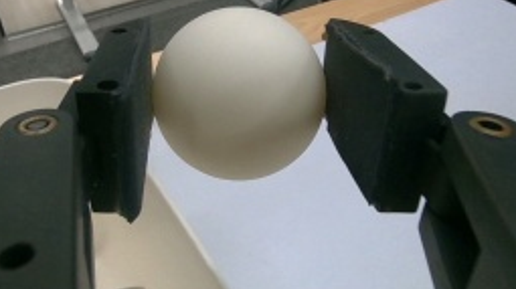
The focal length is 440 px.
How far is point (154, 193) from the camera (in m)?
0.18
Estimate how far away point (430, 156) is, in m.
0.08
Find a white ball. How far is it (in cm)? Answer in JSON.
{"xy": [237, 77], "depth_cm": 10.5}
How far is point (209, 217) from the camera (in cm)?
34.1
